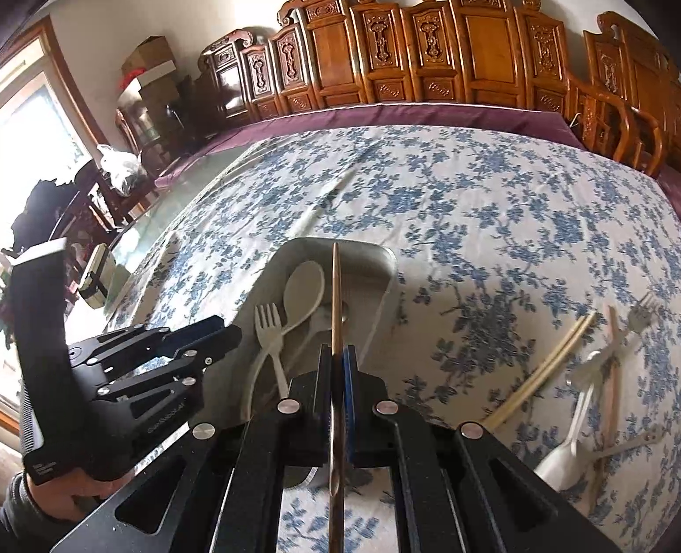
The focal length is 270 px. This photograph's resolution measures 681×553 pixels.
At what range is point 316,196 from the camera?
0.412 metres

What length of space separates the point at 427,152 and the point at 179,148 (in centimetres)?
166.2

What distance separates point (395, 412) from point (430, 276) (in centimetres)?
21.0

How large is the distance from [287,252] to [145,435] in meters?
0.215

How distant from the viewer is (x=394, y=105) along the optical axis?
3.120ft

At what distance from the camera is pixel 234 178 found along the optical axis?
1.841 ft

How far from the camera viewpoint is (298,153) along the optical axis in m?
0.548

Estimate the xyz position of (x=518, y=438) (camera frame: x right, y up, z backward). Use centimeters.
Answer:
(13.9, -12.3, -14.8)

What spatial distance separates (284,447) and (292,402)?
20 millimetres

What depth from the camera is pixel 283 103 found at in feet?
4.047

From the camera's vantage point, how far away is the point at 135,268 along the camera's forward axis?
1.507 ft

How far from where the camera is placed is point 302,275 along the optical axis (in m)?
0.272

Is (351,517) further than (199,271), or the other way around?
(199,271)

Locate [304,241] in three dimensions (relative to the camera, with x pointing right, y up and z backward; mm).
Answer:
(-36, 35, -270)

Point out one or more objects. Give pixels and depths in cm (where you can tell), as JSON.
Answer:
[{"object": "white spoon", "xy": [563, 461]}, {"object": "pinkish chopstick", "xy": [615, 373]}, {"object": "small box", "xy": [96, 276]}, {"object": "brown chopstick", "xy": [336, 298]}, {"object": "pale fork", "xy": [268, 320], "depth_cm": 25.2}]

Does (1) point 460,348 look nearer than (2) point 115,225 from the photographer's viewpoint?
Yes

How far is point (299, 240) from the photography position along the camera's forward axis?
270mm
